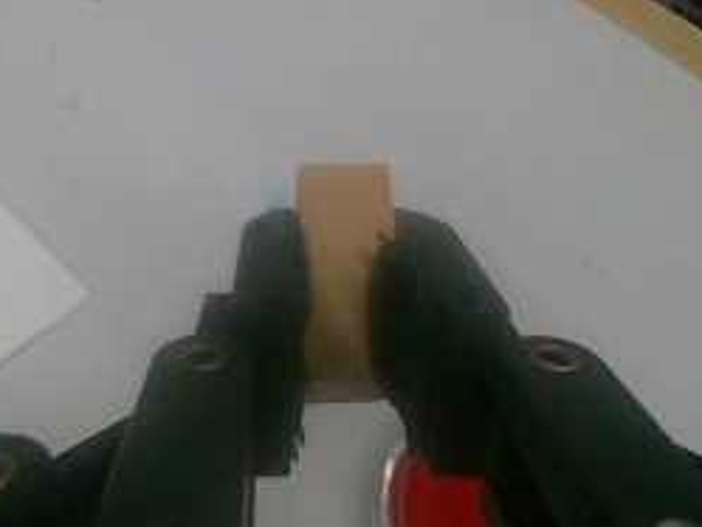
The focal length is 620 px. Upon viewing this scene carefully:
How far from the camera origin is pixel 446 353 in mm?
78

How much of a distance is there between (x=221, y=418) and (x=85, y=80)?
0.772 ft

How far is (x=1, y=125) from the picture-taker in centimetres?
22.8

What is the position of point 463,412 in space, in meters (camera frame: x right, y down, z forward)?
(0.014, 0.019, 0.079)

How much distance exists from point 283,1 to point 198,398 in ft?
0.966

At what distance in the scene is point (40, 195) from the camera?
21.7 centimetres

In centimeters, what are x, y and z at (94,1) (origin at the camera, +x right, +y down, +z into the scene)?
(-12.3, -12.6, 27.9)

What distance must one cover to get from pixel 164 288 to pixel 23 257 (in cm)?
5.0

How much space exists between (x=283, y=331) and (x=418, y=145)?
0.219 metres

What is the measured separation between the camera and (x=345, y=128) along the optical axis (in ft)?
0.910

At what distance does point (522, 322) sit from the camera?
0.806ft

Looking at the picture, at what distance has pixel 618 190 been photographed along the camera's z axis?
0.303 meters

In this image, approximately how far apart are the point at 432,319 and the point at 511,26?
1.050ft

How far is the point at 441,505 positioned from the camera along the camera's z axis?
0.605ft

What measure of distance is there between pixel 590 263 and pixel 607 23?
190mm

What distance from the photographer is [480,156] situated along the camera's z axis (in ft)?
0.953

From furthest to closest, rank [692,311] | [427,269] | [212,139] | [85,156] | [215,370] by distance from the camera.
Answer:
[692,311], [212,139], [85,156], [427,269], [215,370]

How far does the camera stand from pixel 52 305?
196mm

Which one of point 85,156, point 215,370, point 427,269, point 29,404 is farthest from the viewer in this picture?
point 85,156

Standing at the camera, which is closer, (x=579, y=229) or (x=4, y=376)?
(x=4, y=376)

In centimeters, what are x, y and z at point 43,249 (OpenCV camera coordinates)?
(-10.8, -0.5, 20.6)

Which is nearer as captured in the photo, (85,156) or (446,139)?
(85,156)

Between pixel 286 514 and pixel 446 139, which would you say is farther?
pixel 446 139
